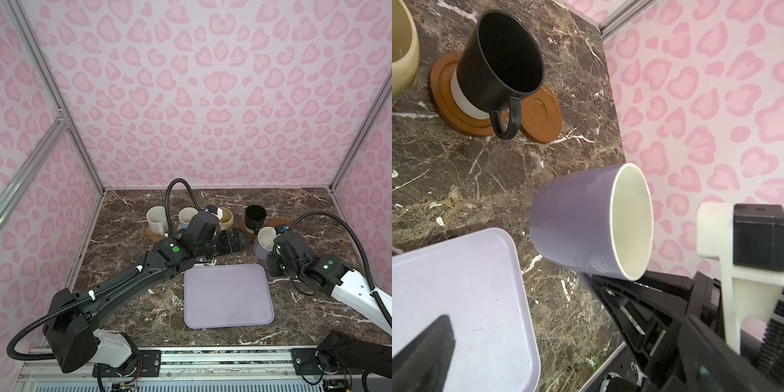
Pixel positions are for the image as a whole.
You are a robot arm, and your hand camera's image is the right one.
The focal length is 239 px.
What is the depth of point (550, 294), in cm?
38.7
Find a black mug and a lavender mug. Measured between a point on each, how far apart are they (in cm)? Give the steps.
Black mug: at (502, 61), depth ≈ 32.6 cm
Lavender mug: at (571, 223), depth ≈ 18.6 cm
Gap across the image ≈ 21.0 cm
Depth gap = 32.6 - 18.6 = 14.0 cm
Straight-line distance = sqrt(gap across the image^2 + depth gap^2) = sqrt(21.0^2 + 14.0^2) = 25.2 cm
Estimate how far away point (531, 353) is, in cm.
33.8
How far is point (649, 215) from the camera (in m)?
0.227
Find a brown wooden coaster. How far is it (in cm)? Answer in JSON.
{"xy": [453, 105], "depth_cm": 31.5}
